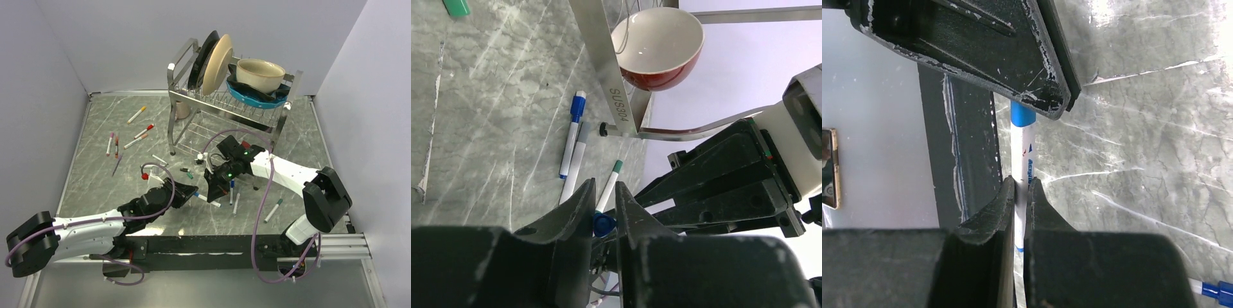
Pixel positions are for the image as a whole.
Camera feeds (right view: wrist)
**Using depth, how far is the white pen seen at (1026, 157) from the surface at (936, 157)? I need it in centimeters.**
~24.0 centimeters.

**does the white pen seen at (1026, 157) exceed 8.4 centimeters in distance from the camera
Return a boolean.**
True

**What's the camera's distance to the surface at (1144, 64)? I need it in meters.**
~0.198 meters.

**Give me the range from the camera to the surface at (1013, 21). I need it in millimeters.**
~92 millimeters.

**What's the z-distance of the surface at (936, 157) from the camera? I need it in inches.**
~13.2 inches.

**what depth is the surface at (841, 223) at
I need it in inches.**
~20.6 inches.

